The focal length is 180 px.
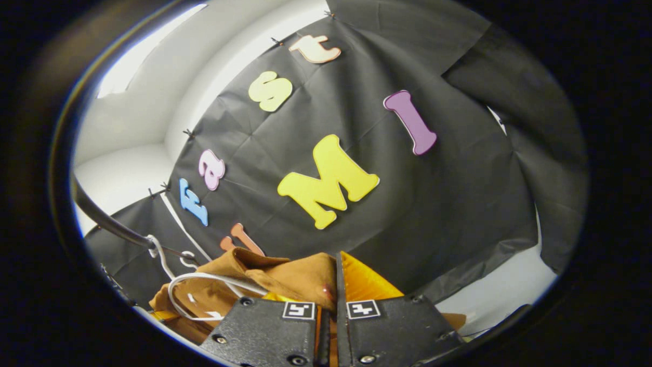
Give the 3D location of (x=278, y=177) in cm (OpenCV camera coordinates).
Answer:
(-21.0, -2.9, 74.8)

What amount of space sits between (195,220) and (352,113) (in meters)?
1.130

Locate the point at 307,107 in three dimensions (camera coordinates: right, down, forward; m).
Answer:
(-0.085, -0.393, 0.723)

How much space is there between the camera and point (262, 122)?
76.3cm

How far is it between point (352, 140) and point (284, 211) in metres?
0.453

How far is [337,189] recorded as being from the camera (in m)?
0.701

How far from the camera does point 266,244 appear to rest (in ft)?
2.569

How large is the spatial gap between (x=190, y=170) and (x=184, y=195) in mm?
198

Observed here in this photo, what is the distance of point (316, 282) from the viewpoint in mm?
92

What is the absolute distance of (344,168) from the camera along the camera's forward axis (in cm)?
69.3

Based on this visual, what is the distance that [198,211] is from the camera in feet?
2.771

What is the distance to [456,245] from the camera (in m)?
0.661

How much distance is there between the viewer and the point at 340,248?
724mm

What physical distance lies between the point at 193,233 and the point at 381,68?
1.503 meters

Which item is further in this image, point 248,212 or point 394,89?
point 248,212

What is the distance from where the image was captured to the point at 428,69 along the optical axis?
0.569 m

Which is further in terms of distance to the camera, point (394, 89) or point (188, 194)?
point (188, 194)

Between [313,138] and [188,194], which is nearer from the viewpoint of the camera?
[313,138]

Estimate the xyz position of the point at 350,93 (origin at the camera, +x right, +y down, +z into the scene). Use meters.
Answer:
(0.105, -0.453, 0.672)

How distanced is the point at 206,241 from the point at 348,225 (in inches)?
34.71

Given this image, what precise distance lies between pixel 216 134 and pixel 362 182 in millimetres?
839
